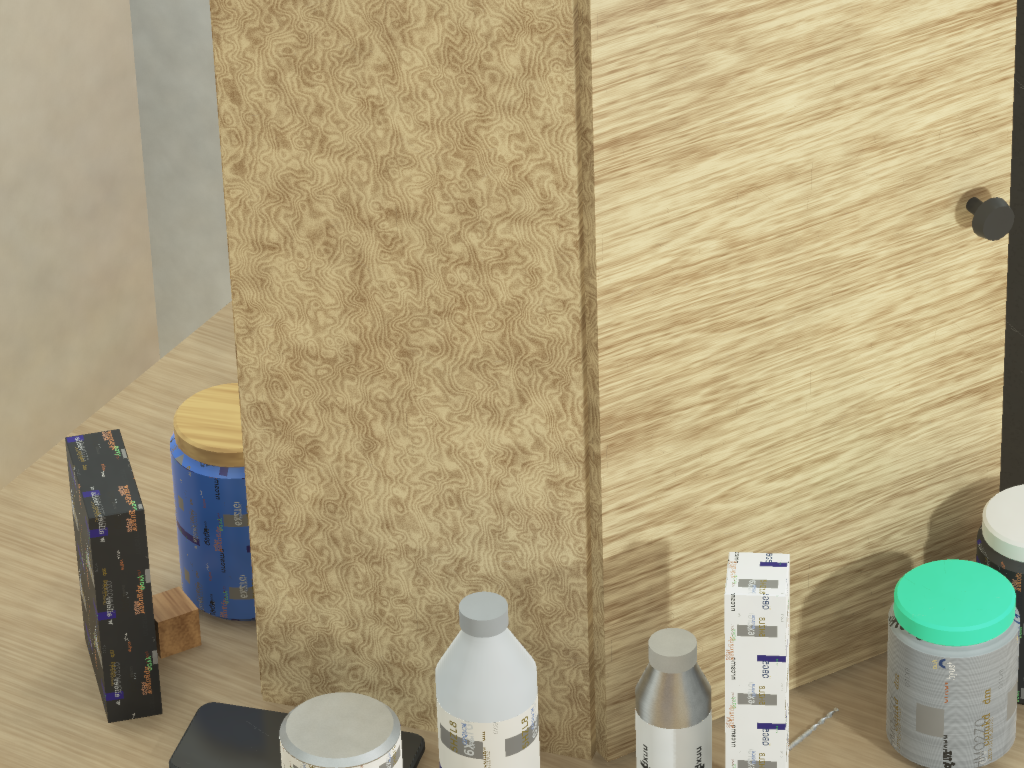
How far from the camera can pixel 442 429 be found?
282.6 cm

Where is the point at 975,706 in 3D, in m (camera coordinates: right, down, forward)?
(0.291, 0.203, 2.876)

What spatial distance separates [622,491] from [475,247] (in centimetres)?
18.9

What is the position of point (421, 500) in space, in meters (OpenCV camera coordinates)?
(-0.057, 0.073, 2.861)

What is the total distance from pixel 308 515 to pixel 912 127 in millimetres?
455

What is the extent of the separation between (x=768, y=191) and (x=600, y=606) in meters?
0.291

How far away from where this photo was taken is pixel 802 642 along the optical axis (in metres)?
2.968

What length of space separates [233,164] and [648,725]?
435mm

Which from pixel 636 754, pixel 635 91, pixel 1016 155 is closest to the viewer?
pixel 635 91

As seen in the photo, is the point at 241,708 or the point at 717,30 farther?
the point at 241,708

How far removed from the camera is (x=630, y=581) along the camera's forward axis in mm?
2859

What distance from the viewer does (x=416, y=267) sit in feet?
9.073

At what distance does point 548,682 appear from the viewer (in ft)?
9.540

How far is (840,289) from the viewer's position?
2.835 metres

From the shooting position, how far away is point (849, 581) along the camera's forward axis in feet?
9.724

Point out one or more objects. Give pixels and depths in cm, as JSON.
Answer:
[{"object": "jar", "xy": [952, 665], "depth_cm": 285.7}]

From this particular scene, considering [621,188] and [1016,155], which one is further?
[1016,155]

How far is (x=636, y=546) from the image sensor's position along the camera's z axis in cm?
284.7
